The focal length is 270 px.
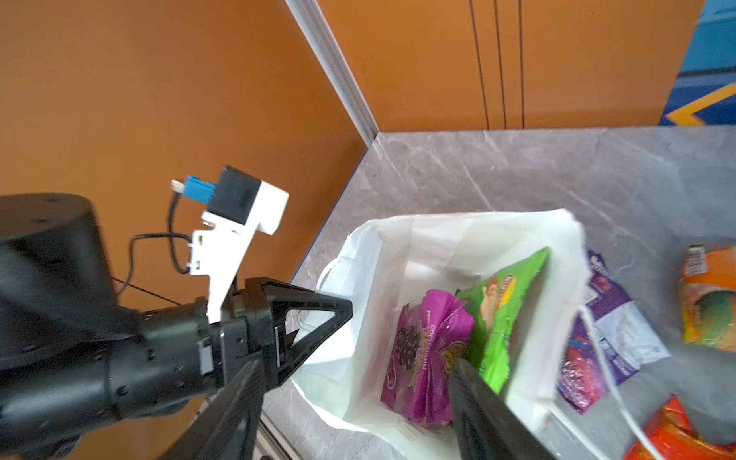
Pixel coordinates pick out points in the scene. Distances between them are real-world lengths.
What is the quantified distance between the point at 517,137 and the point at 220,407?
2.169 ft

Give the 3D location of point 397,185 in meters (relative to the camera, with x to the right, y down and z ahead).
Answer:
(0.071, -0.106, 0.667)

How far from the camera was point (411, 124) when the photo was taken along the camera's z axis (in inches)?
29.56

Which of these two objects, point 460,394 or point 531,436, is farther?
point 460,394

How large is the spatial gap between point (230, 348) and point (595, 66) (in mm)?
632

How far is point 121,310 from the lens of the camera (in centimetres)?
15.1

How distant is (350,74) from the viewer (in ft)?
2.29

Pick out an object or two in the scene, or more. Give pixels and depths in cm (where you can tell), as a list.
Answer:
- paper bag (395,254)
- magenta packet (421,362): 29.4 cm
- red packet (678,439)

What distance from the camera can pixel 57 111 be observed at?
1.132 feet

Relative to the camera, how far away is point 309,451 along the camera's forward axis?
0.45m

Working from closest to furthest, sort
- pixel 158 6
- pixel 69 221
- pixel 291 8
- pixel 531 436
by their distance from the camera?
pixel 531 436 < pixel 69 221 < pixel 158 6 < pixel 291 8

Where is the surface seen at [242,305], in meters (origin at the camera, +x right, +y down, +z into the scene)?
(-0.081, 0.045, 0.170)

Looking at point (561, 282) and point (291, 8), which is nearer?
point (561, 282)

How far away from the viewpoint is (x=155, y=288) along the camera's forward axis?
1.579 feet

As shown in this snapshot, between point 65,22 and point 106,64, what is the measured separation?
54 millimetres

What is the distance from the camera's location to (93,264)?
13.2cm

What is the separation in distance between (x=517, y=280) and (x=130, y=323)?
26.9cm

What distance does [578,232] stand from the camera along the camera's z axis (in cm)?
18.8
